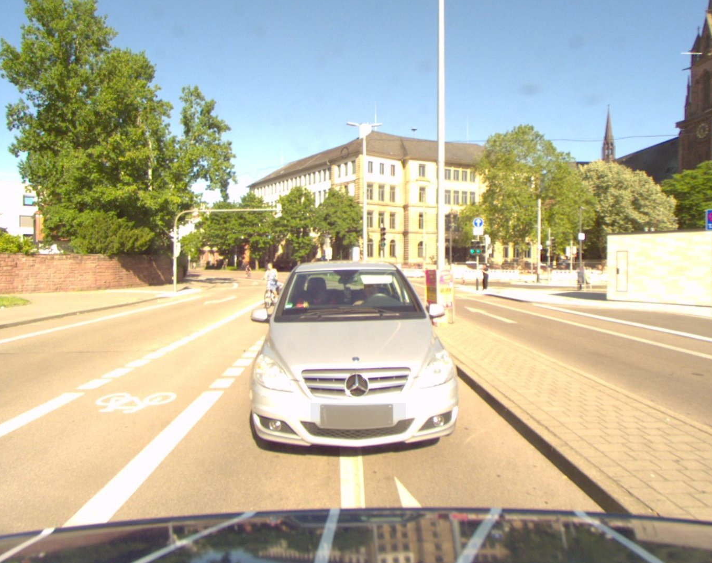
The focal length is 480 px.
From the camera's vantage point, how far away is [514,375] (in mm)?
6610

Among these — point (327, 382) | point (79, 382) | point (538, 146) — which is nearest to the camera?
point (327, 382)

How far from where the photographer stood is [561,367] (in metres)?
7.61

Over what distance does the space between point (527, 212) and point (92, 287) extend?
5392cm

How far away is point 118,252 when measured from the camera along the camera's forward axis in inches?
1197

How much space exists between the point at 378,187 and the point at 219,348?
7019cm

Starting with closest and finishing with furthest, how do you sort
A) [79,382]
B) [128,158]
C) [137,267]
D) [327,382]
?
1. [327,382]
2. [79,382]
3. [128,158]
4. [137,267]

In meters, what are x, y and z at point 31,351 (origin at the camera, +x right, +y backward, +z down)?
(-6.90, -9.85, 1.48)

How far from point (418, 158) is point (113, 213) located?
58187 mm

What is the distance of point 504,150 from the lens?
6609 centimetres

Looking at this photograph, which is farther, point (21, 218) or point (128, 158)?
point (21, 218)

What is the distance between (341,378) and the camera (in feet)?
12.1

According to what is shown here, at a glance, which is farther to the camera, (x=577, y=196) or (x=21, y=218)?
(x=21, y=218)

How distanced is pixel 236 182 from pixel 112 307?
56.8 feet

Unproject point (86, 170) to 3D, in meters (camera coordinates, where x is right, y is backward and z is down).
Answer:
(-17.69, -30.25, -7.25)

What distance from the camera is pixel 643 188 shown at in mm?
64991

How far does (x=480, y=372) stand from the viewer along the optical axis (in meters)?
6.85

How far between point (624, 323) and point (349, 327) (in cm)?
1220

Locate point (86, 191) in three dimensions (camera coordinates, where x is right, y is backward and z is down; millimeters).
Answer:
(-18036, -30873, -5973)

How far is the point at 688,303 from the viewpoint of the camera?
1832 cm

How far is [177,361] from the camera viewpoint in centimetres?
856

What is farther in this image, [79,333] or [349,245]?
[349,245]

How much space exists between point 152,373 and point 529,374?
5.74 metres
